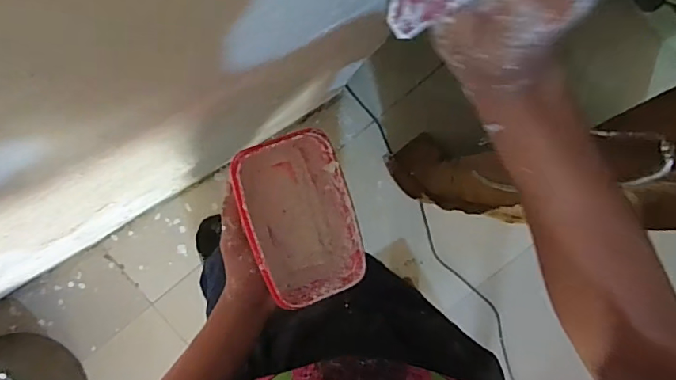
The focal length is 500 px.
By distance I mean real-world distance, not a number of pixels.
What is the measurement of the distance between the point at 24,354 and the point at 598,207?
1676mm

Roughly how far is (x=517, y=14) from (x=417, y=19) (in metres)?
0.045

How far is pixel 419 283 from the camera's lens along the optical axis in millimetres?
1570

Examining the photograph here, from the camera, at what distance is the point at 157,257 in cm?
145.9

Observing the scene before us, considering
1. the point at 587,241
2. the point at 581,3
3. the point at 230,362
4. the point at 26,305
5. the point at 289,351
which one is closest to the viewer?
the point at 581,3

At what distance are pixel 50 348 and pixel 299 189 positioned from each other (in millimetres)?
1477

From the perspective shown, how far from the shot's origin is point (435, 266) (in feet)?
5.110

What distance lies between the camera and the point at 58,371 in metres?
1.403

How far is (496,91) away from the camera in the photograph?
0.315 m

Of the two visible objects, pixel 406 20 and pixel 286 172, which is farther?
pixel 286 172

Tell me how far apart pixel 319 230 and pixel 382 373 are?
0.172 metres

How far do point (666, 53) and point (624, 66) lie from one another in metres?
0.119

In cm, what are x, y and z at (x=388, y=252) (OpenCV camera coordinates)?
(15.0, 19.9, 155.4)

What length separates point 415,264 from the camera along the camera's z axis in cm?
155.8

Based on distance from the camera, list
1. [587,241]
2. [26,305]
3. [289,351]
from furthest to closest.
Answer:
[26,305] > [289,351] > [587,241]

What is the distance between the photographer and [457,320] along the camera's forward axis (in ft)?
5.190

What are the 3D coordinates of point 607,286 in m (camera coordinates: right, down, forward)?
(0.181, 0.067, 0.349)

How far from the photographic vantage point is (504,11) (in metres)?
0.246

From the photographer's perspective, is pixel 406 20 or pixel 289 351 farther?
pixel 289 351

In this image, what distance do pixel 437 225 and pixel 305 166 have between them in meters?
1.052

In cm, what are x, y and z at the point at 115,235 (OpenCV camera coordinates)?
(-67.1, 13.8, 143.7)

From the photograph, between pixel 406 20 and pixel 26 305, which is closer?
pixel 406 20

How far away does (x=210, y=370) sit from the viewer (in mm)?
473
